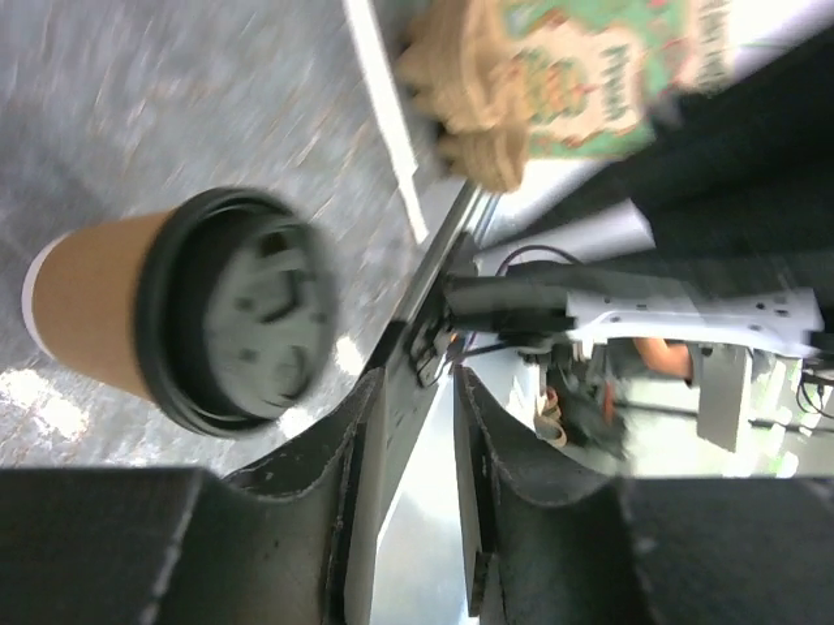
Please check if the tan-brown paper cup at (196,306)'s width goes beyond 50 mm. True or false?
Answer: True
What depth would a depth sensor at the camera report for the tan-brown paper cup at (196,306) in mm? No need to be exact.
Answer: Maybe 151 mm.
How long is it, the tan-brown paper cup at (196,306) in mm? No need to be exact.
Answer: I'd guess 108 mm.
